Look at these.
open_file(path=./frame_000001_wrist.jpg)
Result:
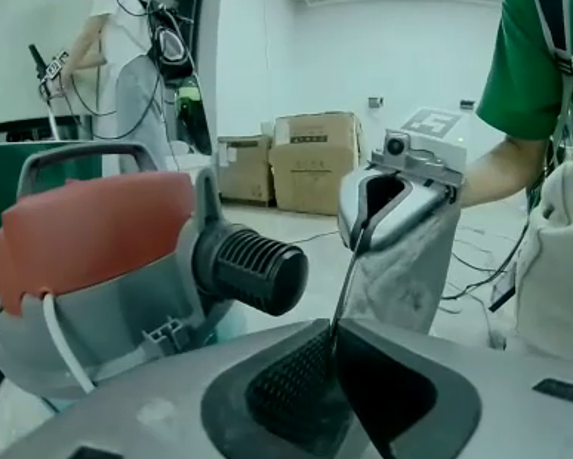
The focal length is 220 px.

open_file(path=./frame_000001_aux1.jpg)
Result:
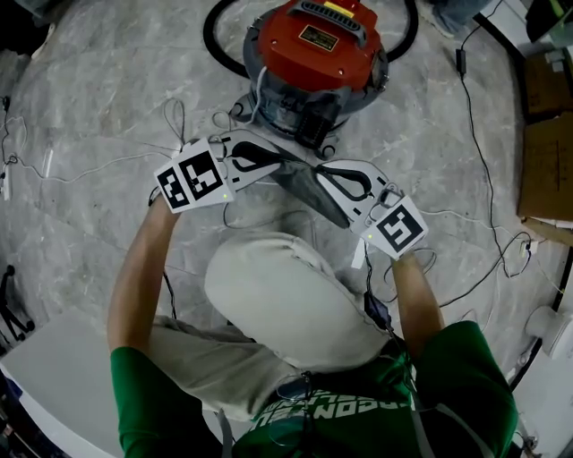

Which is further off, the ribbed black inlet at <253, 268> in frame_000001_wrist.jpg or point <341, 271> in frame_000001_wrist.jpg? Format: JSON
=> {"estimate": "point <341, 271> in frame_000001_wrist.jpg"}
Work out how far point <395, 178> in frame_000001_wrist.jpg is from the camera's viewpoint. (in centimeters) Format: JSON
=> {"estimate_cm": 19.4}
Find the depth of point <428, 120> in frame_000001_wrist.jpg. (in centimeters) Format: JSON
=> {"estimate_cm": 19.2}
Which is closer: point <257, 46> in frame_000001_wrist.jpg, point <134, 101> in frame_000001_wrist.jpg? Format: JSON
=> {"estimate": "point <134, 101> in frame_000001_wrist.jpg"}
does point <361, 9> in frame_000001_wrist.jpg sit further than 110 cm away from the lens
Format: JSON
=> {"estimate": true}
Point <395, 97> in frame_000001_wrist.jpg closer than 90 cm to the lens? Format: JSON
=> {"estimate": false}
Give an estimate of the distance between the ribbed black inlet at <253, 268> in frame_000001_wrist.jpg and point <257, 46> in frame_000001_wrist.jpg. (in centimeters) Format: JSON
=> {"estimate_cm": 253.0}
